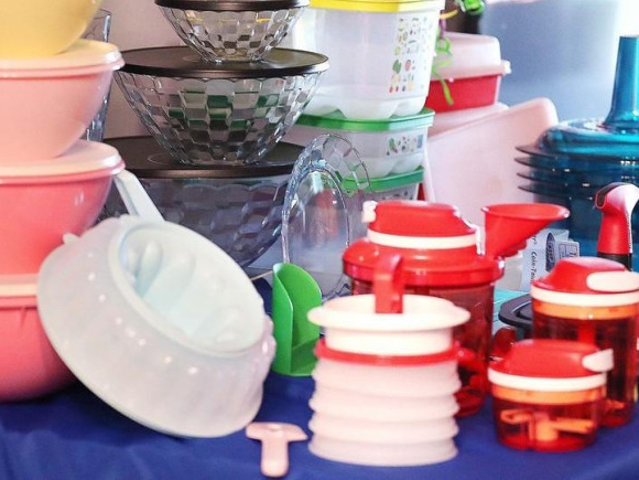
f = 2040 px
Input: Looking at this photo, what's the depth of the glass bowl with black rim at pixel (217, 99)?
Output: 242.4 cm
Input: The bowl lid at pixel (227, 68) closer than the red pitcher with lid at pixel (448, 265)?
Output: no
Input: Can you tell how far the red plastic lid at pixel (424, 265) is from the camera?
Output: 200.6 cm
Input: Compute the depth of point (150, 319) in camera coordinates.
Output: 195.0 cm
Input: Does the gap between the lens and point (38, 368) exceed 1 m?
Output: yes
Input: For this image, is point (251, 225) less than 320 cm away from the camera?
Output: yes
